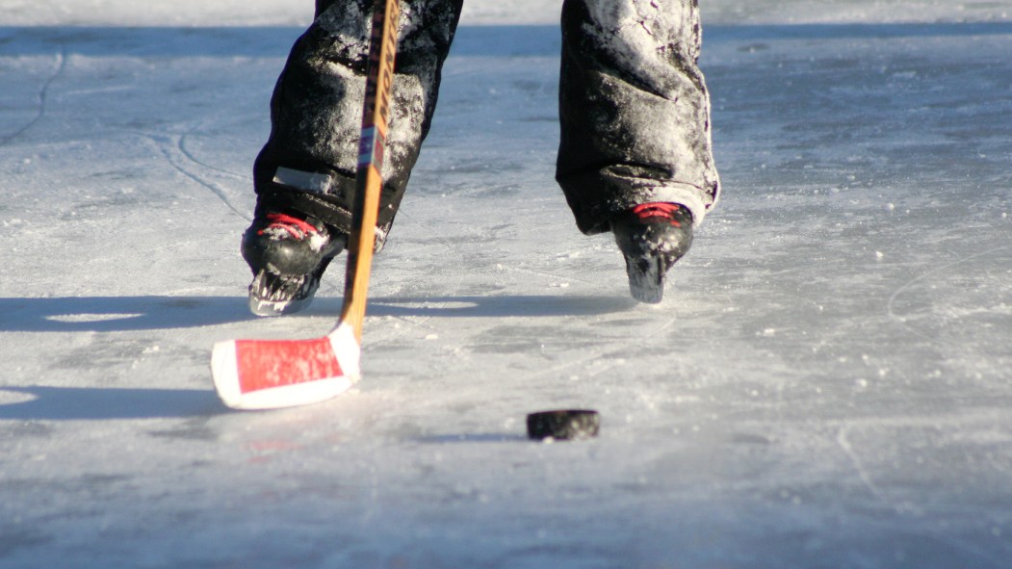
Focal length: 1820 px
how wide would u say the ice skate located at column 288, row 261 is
roughly 0.4 ft

